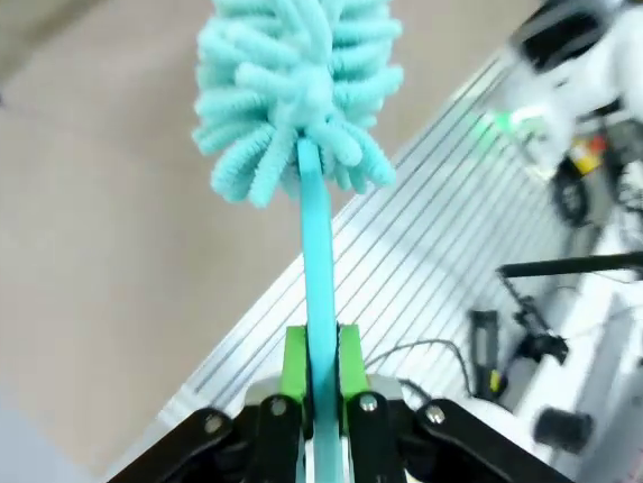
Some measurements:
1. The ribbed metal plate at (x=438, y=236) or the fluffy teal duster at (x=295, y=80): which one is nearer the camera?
The fluffy teal duster, I think.
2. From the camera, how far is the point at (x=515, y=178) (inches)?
About 32.2 inches from the camera.
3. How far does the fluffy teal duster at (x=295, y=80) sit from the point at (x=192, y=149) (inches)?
I get 13.8 inches.
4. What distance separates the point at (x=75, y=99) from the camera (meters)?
Looks like 0.383 meters.
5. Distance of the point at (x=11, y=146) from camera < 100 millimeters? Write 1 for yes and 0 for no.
0
